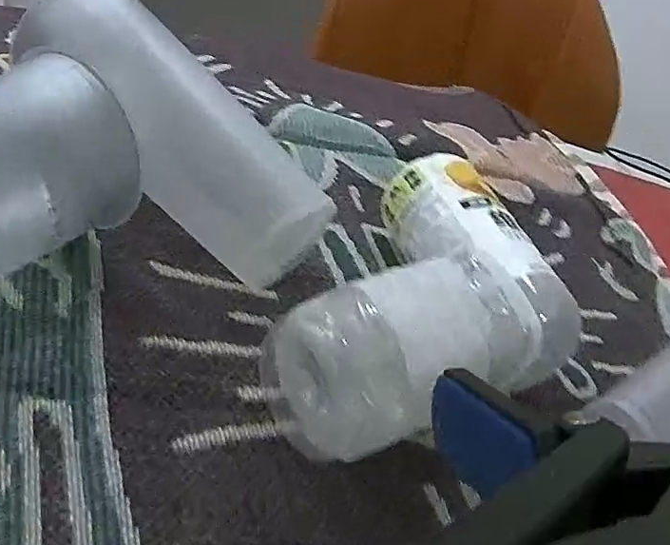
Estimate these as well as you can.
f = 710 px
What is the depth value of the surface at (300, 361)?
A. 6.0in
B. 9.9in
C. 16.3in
B.
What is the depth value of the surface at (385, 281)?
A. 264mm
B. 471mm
A.
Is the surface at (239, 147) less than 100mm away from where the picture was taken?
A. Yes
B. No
B.
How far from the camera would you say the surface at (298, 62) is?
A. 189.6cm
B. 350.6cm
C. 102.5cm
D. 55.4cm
D.
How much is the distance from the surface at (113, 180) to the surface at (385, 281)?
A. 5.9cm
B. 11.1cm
B.
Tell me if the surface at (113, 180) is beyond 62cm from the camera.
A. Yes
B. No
B.
